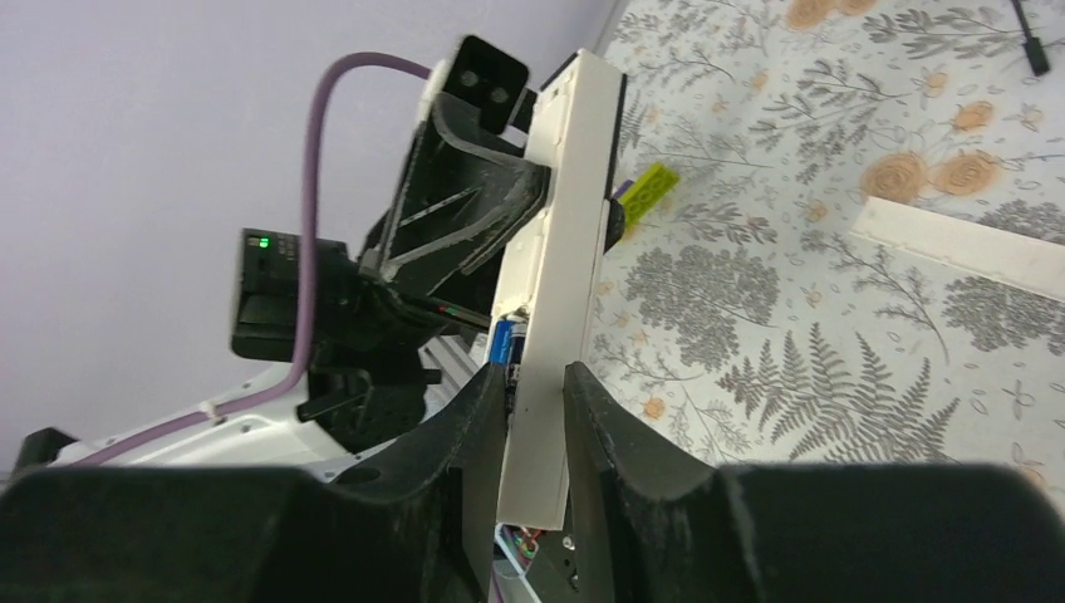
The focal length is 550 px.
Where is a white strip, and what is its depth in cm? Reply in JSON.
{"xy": [1019, 260], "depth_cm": 30.8}
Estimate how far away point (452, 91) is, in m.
0.28
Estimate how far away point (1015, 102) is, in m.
0.33
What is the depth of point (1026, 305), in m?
0.30
